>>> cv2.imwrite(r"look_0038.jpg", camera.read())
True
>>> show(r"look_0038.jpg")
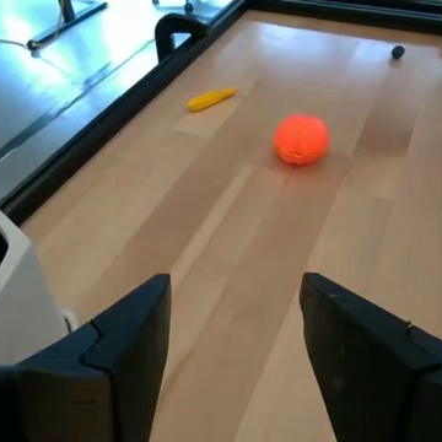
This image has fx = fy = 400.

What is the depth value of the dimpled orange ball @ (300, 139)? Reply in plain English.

About 36.8 centimeters from the camera.

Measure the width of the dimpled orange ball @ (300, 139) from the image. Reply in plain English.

I'd say 5.1 centimeters.

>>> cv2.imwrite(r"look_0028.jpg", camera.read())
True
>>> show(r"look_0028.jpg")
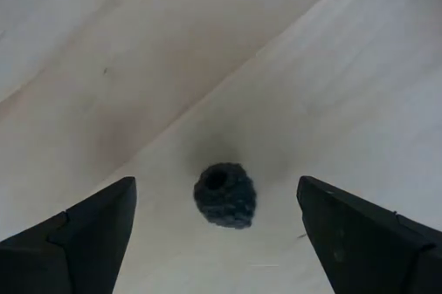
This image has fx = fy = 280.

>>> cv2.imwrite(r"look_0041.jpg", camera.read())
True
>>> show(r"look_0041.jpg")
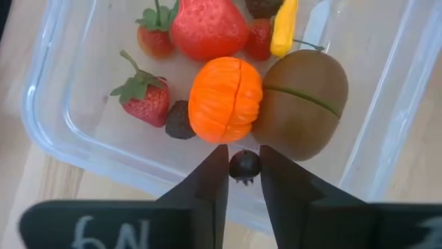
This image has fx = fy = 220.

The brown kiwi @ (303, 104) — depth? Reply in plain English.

The camera is 12.2 centimeters from the brown kiwi @ (303, 104).

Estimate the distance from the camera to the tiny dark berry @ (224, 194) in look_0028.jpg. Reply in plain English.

It's about 10.0 centimeters away.

